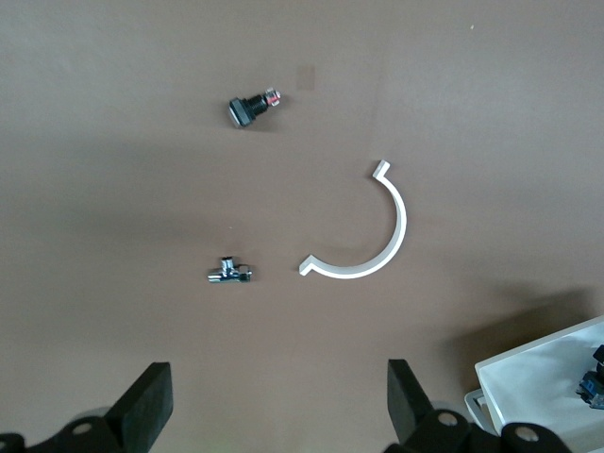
Please tell me the depth of the point at x=164, y=345 as seen from the camera. I need it in cm. Format: JSON -> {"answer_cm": 57.8}
Please tell me the depth of the point at x=408, y=264 as seen from the camera. I need it in cm. Format: JSON -> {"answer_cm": 54.7}
Please tell me the depth of the point at x=329, y=159 as seen from the camera. I need it in cm. Format: JSON -> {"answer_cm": 50.0}
Please tell me the depth of the point at x=156, y=102 as seen from the camera. I need it in cm. Format: JSON -> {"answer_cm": 47.3}
Please tell me the depth of the point at x=365, y=108 as seen from the camera. I need it in cm. Format: JSON -> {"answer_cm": 48.2}
Please tell me the depth of the point at x=224, y=154 as seen from the camera. I need it in cm. Format: JSON -> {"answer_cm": 49.5}
